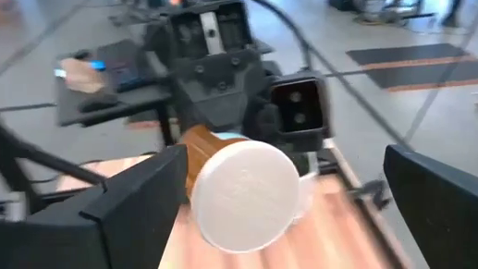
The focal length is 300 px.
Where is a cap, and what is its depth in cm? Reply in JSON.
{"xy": [243, 193], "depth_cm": 11.4}
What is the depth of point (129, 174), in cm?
7.9
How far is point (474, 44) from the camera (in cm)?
389.4
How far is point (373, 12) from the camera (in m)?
4.909
